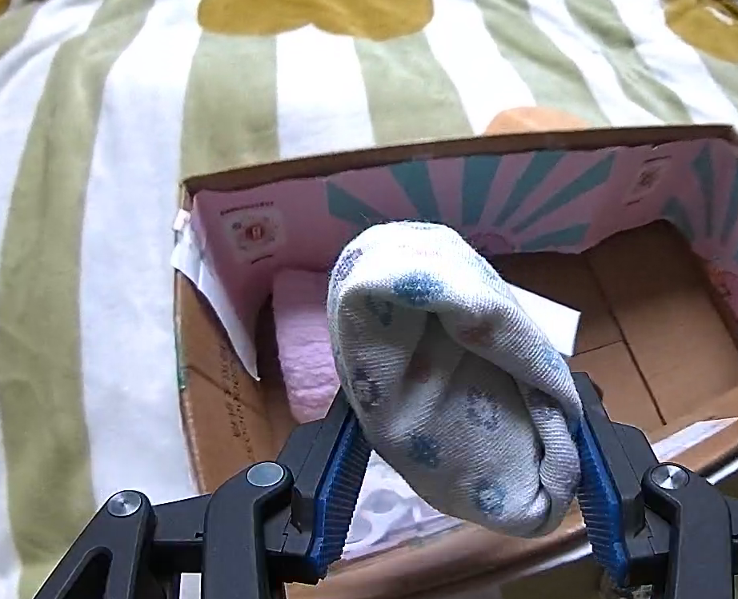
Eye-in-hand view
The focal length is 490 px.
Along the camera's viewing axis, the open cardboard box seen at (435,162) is 0.221 metres out.
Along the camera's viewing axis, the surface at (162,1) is 0.433 metres out.
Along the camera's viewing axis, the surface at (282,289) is 0.251 metres out.
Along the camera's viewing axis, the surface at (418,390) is 0.092 metres out.
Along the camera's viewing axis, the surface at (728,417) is 0.181 metres out.
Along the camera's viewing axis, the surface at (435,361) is 0.092 metres out.
